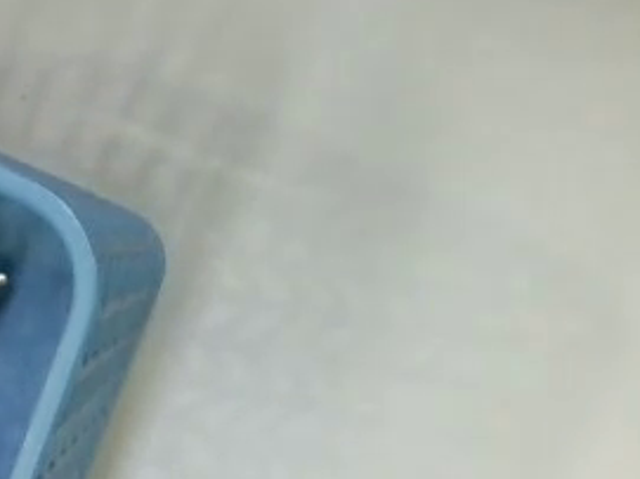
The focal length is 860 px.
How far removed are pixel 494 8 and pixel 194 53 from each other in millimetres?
108

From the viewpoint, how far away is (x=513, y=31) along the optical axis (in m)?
0.296

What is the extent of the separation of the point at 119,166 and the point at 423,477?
0.157 m

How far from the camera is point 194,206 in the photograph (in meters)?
0.299

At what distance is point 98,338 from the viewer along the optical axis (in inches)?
7.72

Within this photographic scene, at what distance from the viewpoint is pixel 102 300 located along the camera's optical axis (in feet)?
0.621

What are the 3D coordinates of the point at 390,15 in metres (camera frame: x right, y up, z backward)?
(0.026, 0.079, -0.297)

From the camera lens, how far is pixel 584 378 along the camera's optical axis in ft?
0.976

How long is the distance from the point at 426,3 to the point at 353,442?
0.519ft

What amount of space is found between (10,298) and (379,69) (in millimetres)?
156

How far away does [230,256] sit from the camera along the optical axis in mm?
299

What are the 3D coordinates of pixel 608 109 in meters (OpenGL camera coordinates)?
(0.104, 0.048, -0.296)

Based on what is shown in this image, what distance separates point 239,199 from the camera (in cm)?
29.9

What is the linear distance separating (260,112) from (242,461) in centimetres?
12.5

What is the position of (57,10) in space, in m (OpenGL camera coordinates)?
(-0.094, 0.086, -0.299)

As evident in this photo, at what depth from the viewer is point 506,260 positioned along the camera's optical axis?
297mm

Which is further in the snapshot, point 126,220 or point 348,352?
point 348,352

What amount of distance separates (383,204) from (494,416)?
85 mm

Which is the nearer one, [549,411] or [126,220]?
[126,220]

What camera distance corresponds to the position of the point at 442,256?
0.977ft
